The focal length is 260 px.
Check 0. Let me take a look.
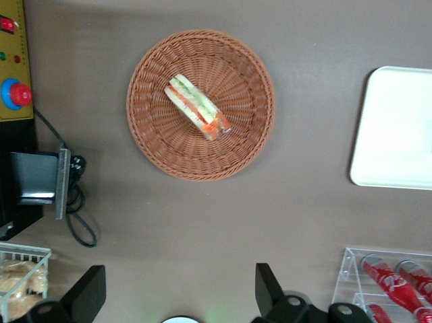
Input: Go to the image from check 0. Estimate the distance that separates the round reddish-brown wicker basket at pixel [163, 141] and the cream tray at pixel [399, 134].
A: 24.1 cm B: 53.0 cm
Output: B: 53.0 cm
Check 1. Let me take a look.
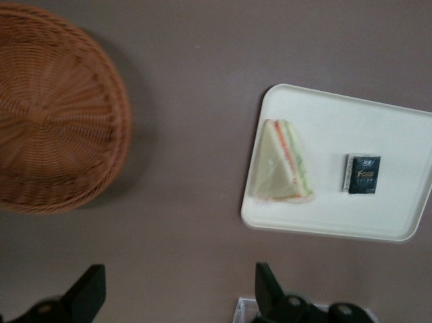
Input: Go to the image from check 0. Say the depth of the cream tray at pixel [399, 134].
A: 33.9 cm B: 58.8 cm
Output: B: 58.8 cm
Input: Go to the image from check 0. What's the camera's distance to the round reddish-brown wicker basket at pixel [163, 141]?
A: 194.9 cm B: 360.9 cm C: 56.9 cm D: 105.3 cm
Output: C: 56.9 cm
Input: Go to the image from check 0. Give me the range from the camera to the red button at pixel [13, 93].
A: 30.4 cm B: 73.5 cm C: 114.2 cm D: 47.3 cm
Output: D: 47.3 cm
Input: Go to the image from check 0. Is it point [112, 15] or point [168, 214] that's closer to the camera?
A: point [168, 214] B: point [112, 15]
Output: B: point [112, 15]
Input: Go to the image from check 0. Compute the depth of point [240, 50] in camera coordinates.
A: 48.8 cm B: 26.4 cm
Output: A: 48.8 cm
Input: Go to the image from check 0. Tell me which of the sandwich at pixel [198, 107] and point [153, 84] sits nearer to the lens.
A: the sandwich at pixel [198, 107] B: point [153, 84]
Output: A: the sandwich at pixel [198, 107]
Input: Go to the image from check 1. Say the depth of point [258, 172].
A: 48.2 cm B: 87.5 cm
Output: A: 48.2 cm
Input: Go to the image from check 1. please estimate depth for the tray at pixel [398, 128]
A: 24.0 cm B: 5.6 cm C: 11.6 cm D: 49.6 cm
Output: D: 49.6 cm
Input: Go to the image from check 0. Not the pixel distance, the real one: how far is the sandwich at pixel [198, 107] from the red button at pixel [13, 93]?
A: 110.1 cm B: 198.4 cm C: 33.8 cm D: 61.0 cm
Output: C: 33.8 cm
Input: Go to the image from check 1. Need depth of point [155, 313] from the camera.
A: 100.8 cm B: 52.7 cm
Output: B: 52.7 cm
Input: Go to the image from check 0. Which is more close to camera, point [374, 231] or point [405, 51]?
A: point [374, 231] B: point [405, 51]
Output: B: point [405, 51]
